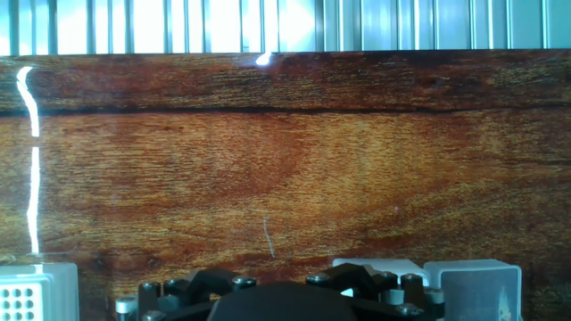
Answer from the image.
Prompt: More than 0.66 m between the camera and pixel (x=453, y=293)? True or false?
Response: false

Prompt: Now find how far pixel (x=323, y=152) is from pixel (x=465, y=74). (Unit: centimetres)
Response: 17.3 cm

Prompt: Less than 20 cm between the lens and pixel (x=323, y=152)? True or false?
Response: false

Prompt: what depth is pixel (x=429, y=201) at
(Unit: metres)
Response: 0.430 m

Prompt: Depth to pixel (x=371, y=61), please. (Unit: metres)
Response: 0.429 m

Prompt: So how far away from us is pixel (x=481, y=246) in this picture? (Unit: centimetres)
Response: 43.0 cm

